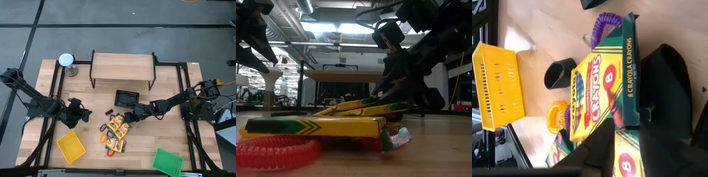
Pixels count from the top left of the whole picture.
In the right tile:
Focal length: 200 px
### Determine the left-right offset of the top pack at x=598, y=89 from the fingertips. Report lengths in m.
left: 0.019

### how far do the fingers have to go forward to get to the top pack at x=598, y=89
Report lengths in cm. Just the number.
4.3

